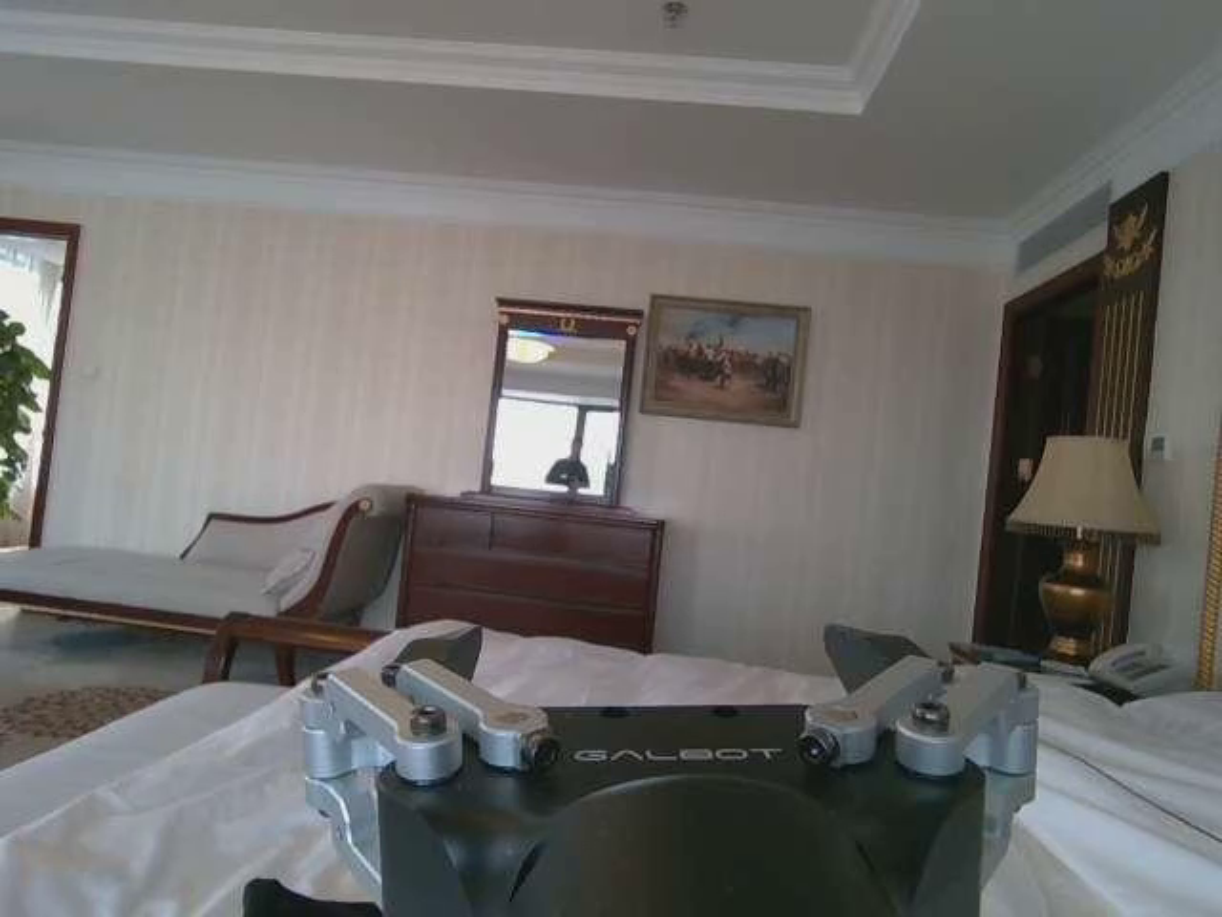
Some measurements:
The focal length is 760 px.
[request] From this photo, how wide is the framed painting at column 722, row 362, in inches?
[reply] 30.3 inches
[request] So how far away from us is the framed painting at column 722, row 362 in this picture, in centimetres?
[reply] 367.6 centimetres
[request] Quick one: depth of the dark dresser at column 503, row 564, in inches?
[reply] 128.5 inches
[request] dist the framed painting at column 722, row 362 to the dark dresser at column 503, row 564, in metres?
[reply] 1.436 metres
